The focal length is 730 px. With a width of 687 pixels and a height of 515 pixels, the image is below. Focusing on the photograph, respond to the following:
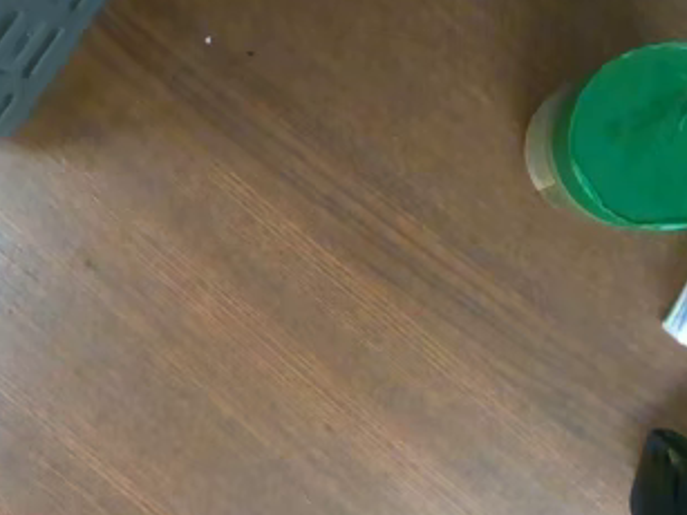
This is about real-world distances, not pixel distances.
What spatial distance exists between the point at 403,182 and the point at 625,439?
0.159 metres

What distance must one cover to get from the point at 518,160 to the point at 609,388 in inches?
4.53

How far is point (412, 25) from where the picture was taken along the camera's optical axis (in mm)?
345

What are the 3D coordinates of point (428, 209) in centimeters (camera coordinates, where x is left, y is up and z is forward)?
(-4.0, 2.3, 35.2)

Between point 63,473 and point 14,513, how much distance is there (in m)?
0.037

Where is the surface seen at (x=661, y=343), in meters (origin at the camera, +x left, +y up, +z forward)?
(-0.146, -0.039, 0.350)

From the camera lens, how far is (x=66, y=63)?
0.356 m

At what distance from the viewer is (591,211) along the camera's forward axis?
277mm

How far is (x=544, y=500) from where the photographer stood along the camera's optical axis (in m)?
0.360

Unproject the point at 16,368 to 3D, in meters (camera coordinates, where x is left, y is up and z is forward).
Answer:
(0.172, -0.058, 0.372)

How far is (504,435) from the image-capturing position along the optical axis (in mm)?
359

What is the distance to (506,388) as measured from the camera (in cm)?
35.7

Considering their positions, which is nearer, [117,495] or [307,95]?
[307,95]

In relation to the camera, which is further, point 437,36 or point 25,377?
point 25,377

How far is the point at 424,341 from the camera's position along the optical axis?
35.7 centimetres

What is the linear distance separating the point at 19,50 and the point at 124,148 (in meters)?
0.085

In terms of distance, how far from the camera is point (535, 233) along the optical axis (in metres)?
0.349

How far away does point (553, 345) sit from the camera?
1.160ft

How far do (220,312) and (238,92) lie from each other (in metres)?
0.109
